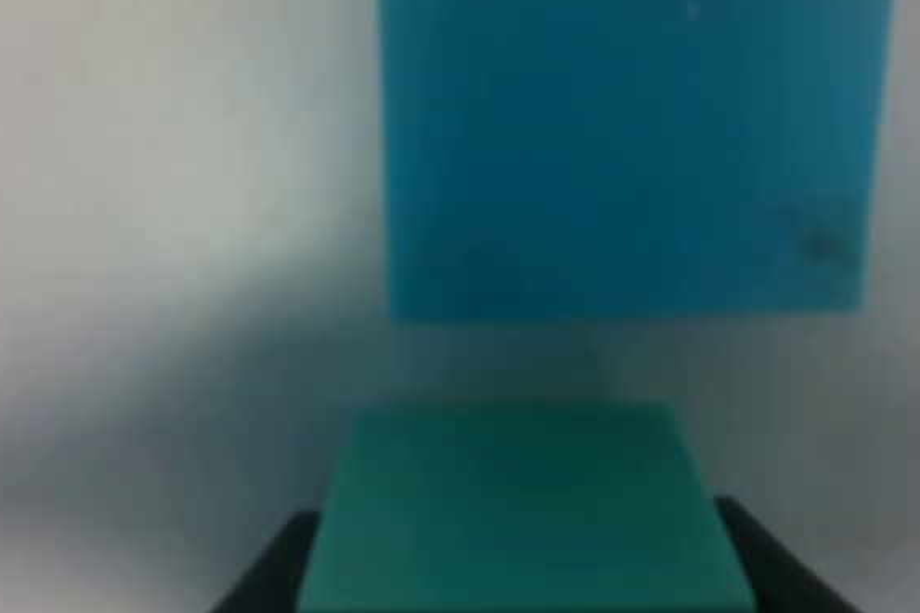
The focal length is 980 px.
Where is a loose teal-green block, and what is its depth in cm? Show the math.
Pixel: (525, 539)
Opposite edges: (313, 547), (733, 547)
Apparent span = 733 - 313 = 420 px
Physical span ~ 4.0 cm
Distance from the camera = focal length * physical span / apparent span = 980 * 4.0 / 420 = 9.3 cm
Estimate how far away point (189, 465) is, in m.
0.127
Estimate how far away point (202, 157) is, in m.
0.117
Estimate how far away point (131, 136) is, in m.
0.116
